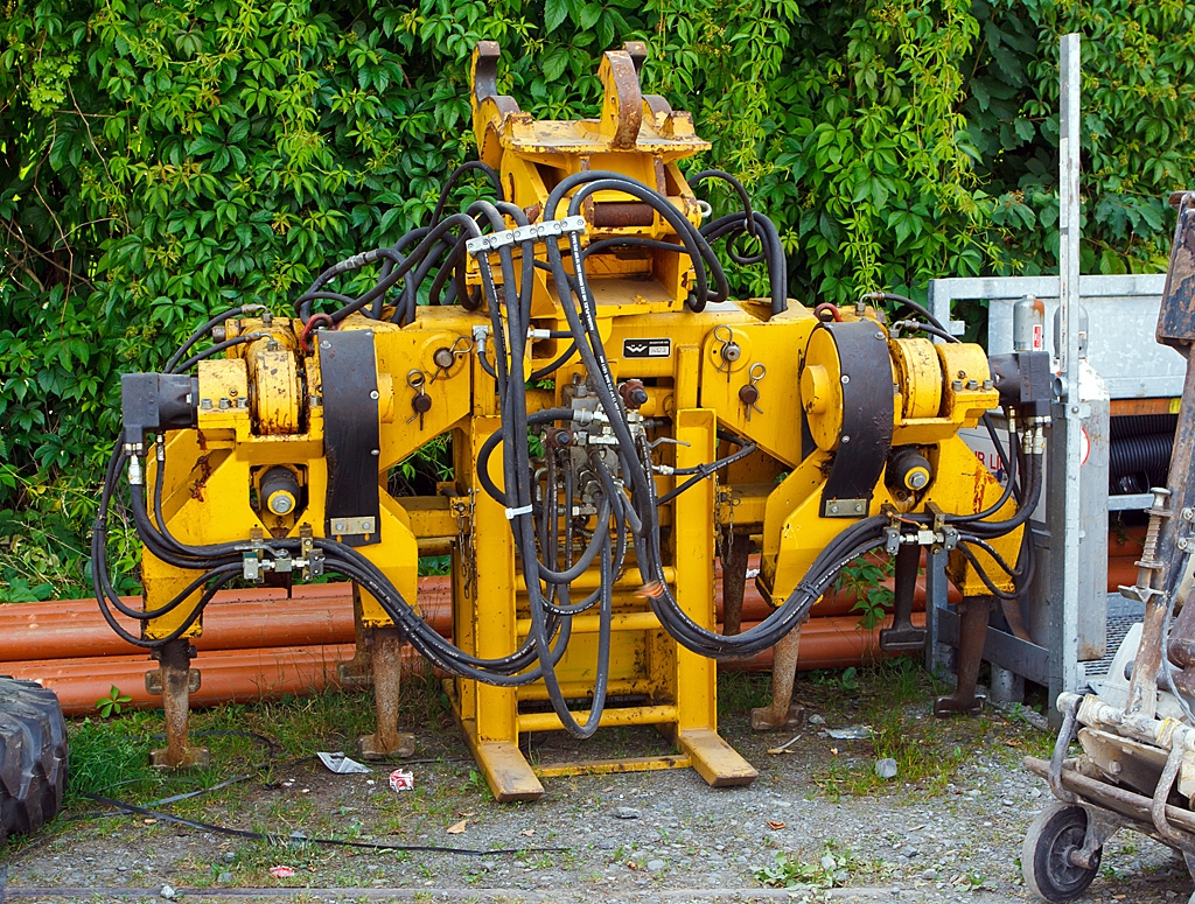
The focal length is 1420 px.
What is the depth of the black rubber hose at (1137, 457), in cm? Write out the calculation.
Edge pixels: (1109, 458), (1172, 450)
Physical span ≈ 27.4 cm
Span in the image = √((1172 - 1109)² + (458 - 450)²) = 64 px
Depth = focal length · physical span / span in the image = 1420 · 27.4 / 64 = 607.9 cm
